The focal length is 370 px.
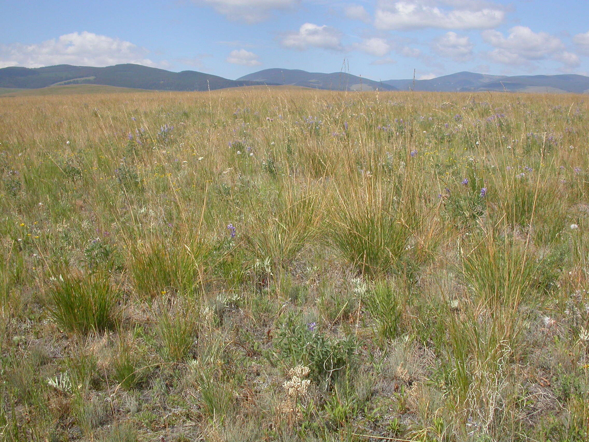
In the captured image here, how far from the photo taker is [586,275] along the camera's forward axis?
82.5 inches

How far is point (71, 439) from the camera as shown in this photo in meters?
1.50

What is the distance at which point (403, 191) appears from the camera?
2.92 m

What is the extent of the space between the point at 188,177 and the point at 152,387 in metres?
3.12

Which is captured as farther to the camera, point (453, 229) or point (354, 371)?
point (453, 229)

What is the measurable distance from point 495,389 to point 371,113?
4.60 metres

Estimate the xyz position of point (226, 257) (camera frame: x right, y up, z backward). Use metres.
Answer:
(-0.48, -0.26, -2.64)

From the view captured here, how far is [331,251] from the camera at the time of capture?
286 cm

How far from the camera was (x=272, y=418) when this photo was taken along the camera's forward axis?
1546mm

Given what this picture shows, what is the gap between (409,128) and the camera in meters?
4.51

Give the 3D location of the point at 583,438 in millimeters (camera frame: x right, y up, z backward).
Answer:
(1006, -757, -1280)

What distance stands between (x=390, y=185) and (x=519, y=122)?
577 cm

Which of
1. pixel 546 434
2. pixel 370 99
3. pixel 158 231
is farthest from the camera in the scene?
pixel 370 99

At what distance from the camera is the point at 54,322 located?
7.09 ft

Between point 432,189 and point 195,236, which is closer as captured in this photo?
point 195,236

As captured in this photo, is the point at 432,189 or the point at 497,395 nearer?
the point at 497,395

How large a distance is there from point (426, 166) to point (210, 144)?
8.50 feet

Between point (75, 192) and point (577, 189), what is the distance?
18.0 ft

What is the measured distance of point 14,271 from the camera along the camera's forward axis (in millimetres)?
2611

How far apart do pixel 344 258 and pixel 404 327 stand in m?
0.80

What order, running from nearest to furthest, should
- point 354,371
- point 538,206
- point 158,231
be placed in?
point 354,371, point 158,231, point 538,206

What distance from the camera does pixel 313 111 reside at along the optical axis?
7496 mm

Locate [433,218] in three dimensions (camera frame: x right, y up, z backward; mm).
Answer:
(1097, 17, -2908)
